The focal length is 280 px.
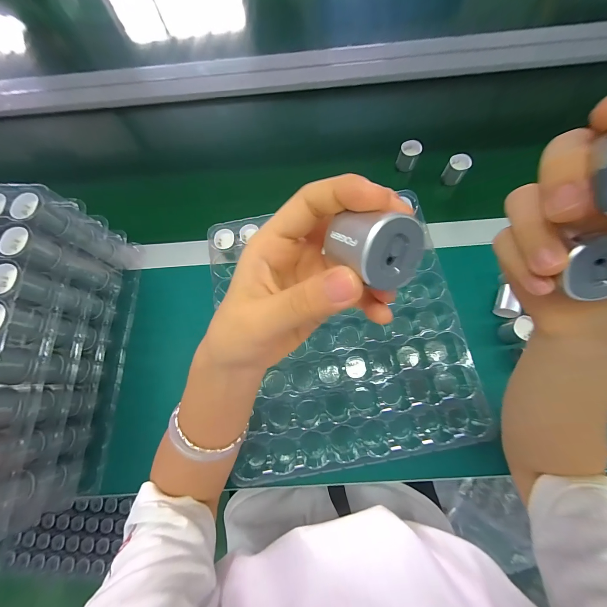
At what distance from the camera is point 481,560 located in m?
0.242

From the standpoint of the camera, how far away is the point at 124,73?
4.084ft

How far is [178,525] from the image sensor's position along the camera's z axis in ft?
0.732

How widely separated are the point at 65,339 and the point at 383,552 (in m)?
0.397

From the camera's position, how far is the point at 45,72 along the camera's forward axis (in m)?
1.193

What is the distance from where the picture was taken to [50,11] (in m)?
0.733

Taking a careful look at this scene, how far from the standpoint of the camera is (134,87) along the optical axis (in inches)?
51.57

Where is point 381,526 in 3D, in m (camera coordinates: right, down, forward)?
(0.080, 0.227, 0.290)

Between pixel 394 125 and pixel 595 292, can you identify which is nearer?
pixel 595 292

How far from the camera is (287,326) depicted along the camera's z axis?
12.9 centimetres

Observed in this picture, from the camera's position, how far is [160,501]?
9.27 inches

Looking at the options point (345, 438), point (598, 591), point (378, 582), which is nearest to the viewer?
point (598, 591)

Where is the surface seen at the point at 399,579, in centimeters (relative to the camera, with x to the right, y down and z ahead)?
(8.2, 23.4, 24.1)

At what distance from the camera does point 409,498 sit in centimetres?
42.5

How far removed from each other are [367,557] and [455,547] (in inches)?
3.37

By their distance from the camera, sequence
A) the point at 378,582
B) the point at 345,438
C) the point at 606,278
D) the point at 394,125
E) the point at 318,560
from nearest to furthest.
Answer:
the point at 606,278, the point at 378,582, the point at 318,560, the point at 345,438, the point at 394,125

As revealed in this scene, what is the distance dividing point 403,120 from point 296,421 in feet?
3.806

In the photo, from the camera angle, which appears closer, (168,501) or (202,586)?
(202,586)

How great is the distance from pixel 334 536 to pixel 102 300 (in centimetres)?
38.8

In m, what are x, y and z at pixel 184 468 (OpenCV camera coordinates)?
(-0.099, 0.138, 0.237)

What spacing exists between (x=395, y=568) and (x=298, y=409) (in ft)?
0.566

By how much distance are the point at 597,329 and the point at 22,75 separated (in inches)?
79.45

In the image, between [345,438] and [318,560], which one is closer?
[318,560]
